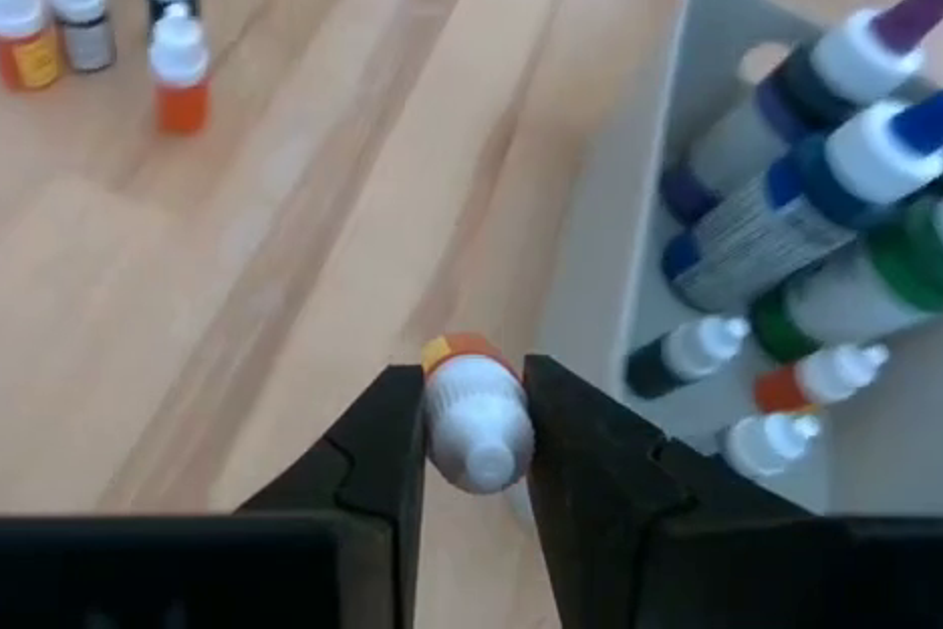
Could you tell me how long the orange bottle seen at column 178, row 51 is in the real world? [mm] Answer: Roughly 43 mm.
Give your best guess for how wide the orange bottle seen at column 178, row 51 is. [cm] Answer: Roughly 1.7 cm.
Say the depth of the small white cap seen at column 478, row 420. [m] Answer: Roughly 0.089 m.
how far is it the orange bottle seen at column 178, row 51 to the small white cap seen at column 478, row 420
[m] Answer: Roughly 0.171 m.
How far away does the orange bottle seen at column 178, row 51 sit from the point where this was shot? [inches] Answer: Roughly 8.2 in.
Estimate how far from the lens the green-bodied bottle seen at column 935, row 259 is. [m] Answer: Roughly 0.195 m.
